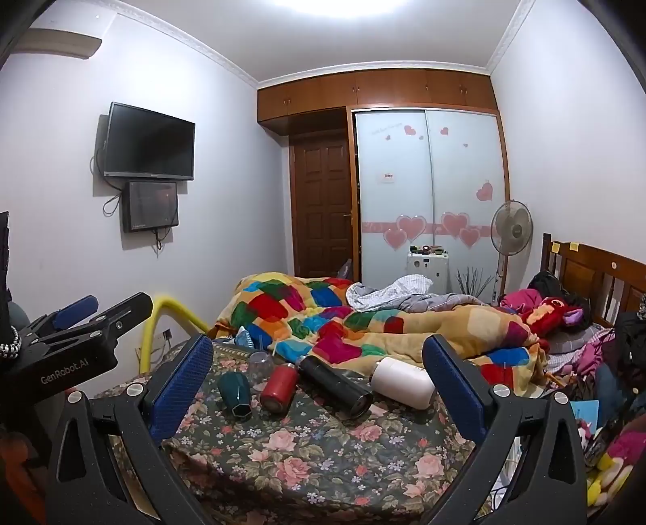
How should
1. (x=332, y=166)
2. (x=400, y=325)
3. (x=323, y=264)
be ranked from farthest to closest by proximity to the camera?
(x=323, y=264) → (x=332, y=166) → (x=400, y=325)

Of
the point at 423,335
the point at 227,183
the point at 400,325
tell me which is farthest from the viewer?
the point at 227,183

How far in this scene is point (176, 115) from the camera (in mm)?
1338

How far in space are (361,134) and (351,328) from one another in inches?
76.43

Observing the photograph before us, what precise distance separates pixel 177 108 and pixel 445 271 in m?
2.429

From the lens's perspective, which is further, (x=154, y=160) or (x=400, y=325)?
(x=154, y=160)

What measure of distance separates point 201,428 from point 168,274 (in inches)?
52.06

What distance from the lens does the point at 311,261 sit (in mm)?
3252

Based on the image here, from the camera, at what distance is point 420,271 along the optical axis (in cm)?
192.0

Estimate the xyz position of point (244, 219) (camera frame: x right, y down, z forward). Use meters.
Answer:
(-0.688, -0.468, 2.357)

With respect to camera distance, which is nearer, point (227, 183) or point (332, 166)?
point (227, 183)

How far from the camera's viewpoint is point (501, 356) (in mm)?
610

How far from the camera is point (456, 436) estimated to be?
33.6 centimetres

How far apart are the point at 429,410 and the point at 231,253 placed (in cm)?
205.7

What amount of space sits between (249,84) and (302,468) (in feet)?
9.954

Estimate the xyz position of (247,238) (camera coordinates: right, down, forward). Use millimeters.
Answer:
(-673, -290, 2413)

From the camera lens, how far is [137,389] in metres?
0.066

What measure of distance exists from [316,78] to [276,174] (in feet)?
4.251

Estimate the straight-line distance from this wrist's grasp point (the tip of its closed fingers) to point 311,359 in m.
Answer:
0.467

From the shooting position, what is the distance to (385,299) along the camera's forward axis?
119.9 centimetres

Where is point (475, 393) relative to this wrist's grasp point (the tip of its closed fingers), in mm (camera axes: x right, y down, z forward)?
(56, 8, -62)

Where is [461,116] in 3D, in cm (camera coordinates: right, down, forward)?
(141.1, -145.0, 177.1)

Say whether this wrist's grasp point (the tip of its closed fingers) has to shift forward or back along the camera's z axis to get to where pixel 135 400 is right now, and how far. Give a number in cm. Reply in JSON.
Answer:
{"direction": "back", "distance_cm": 6.9}

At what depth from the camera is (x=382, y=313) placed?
102.0 centimetres

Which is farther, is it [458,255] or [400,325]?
[458,255]

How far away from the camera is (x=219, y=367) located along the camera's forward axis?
78.7cm

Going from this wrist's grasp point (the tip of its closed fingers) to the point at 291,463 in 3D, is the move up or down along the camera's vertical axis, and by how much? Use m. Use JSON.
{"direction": "down", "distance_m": 0.305}
